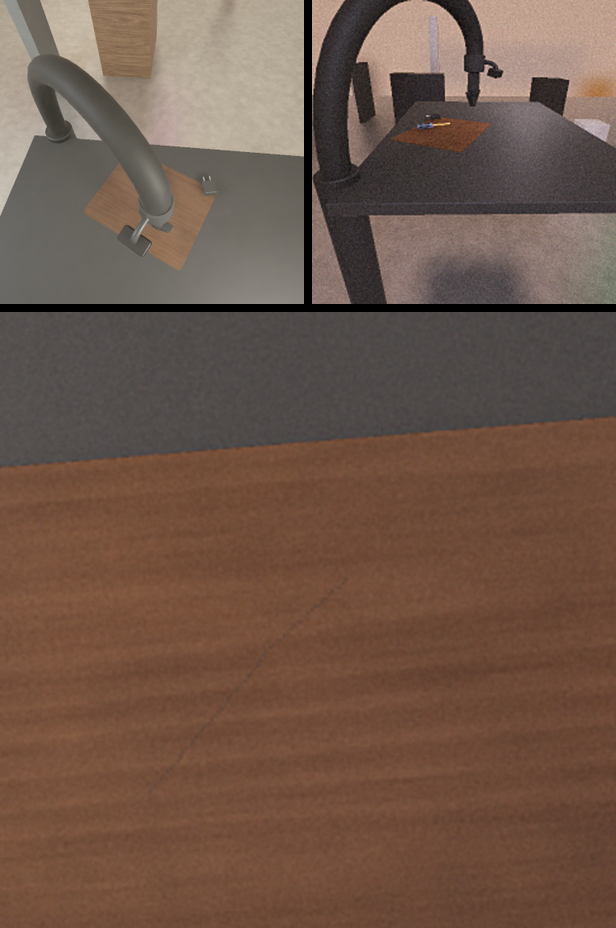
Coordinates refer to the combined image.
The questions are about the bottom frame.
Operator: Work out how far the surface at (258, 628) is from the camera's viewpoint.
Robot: 0.196 m
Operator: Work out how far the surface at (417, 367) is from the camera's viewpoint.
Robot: 0.187 m
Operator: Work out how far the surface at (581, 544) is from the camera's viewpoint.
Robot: 0.199 m
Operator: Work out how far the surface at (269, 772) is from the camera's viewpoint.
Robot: 0.205 m
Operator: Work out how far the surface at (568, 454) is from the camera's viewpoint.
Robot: 0.194 m
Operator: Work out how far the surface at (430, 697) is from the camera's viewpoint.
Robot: 0.204 m
